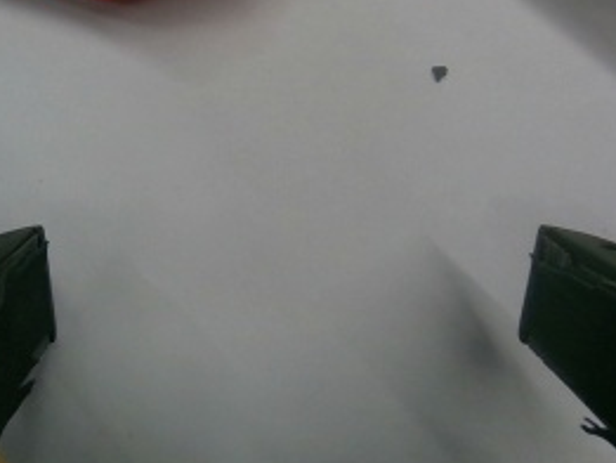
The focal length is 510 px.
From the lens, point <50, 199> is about 11.1 centimetres away.
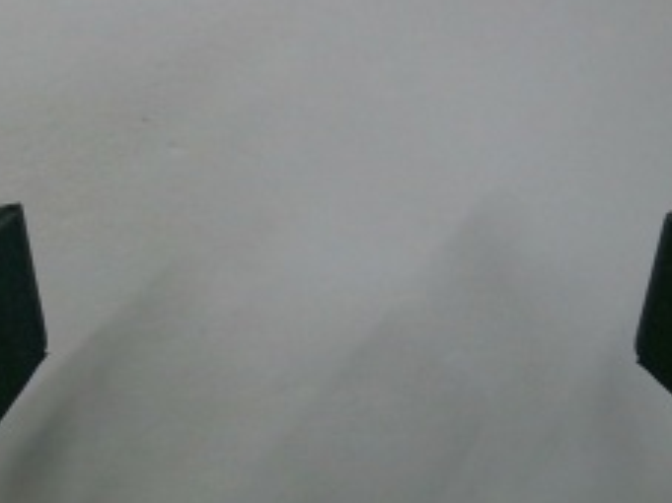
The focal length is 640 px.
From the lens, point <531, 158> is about 14.7 centimetres away.
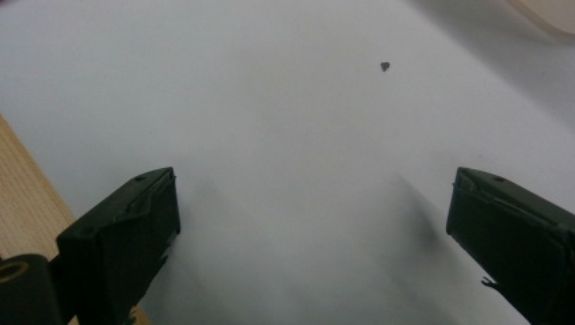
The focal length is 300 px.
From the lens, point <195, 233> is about 10.6 centimetres away.
